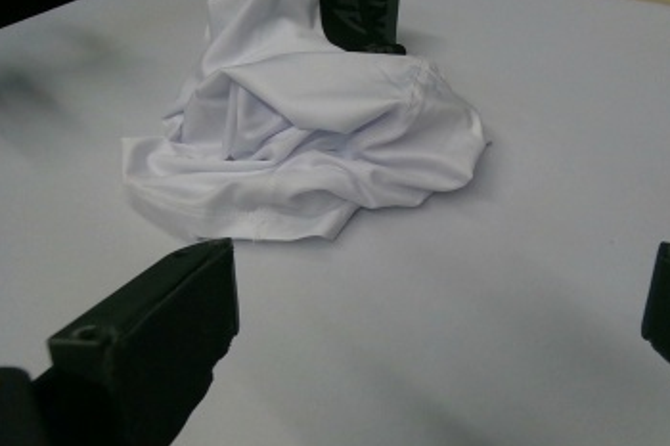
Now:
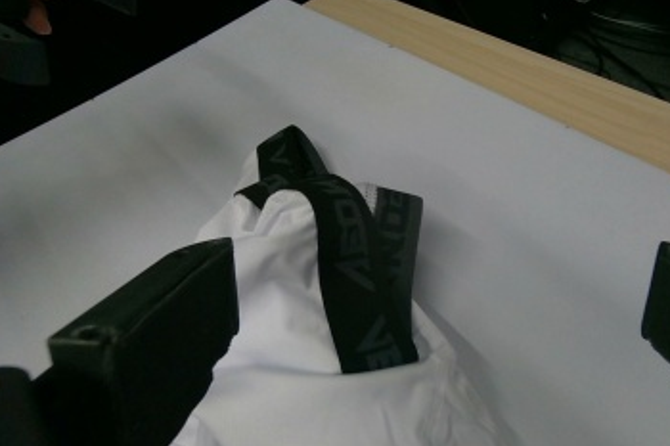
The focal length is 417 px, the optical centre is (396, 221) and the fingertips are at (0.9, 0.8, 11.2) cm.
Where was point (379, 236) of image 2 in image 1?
[368, 3]
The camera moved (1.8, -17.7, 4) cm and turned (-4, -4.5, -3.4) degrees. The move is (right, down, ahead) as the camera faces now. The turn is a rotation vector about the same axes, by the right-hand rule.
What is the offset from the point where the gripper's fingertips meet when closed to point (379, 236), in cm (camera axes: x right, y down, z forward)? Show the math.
Same point in image 1: (368, 3)
Lens distortion: small
With the camera's turn undone = (368, 3) rotated by (4, 4.5, 3.4) degrees = (415, -36)
Disparity in y = -36 - 236 = -272 px
Pixels from centre = -36 - 221 = -257 px
Depth = (focal length · move down - pixels from centre · move ahead) / disparity = (417 · (-17.7) - (-257) · 4) / (-272) = (-7380.9 - (-1028)) / (-272) = -6352.9 / (-272) = 23.4 cm
Right of the camera = (x - centre x) · depth / focal length = (379 - 396) · 23.4 / 417 = -1.0 cm
Down from the camera = (y - centre y) · depth / focal length = (236 - 221) · 23.4 / 417 = 0.8 cm
From the fingertips = (right, down, depth) - fingertips = (-1.0, 0.8, 23.4) - (0.9, 0.8, 11.2) = (-1.9, 0.0, 12.2) cm
Is that point where the fingertips would close? no
